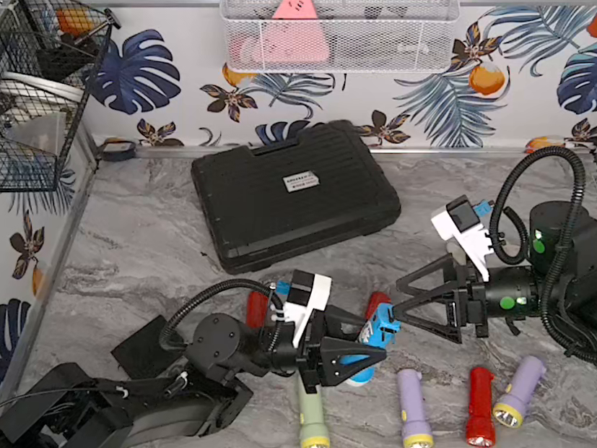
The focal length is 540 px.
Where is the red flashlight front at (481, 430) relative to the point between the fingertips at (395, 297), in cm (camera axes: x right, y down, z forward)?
15.7, 23.1, 17.7
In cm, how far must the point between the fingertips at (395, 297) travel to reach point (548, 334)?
17.4
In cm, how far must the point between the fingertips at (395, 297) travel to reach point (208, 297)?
22.3
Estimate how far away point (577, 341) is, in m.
0.531
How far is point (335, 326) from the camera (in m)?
0.685
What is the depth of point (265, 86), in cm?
115.1
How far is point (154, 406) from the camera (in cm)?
53.5
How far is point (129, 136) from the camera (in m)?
1.268
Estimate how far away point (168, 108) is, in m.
1.198
